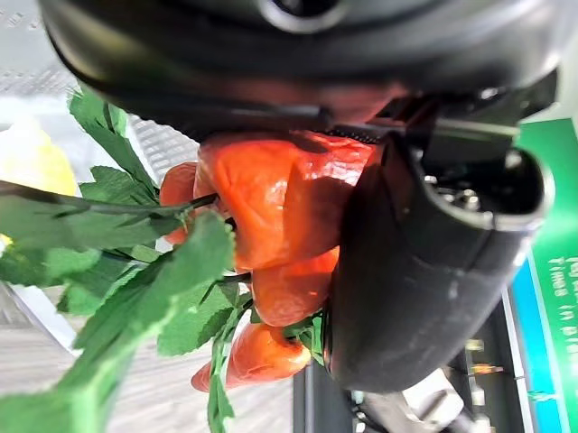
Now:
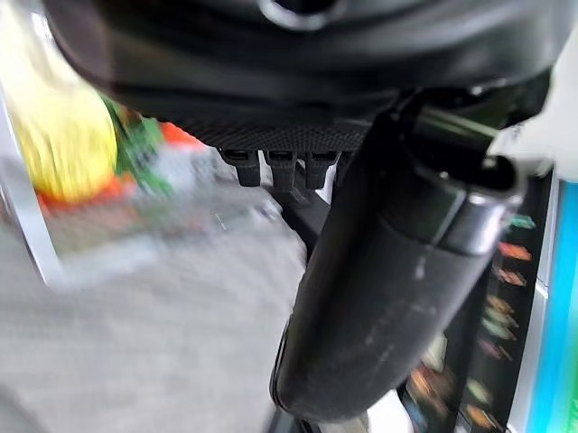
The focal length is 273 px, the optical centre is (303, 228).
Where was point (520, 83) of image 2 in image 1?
on the gripper
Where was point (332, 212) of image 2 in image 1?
on the gripper
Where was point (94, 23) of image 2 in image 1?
on the gripper
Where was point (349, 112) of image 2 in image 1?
on the gripper
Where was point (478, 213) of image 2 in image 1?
on the gripper
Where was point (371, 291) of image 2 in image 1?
on the gripper
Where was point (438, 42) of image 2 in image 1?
on the gripper
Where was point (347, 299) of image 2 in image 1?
on the gripper
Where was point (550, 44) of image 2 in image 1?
on the gripper
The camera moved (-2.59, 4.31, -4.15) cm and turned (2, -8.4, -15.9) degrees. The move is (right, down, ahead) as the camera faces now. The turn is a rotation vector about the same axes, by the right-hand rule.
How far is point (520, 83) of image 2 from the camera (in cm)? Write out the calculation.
In image 1: it moves with the camera, so can't triangulate
Depth by eye ≈ 4.9 cm
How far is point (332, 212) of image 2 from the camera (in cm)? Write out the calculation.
In image 1: it moves with the camera, so can't triangulate
Depth by eye ≈ 6.6 cm
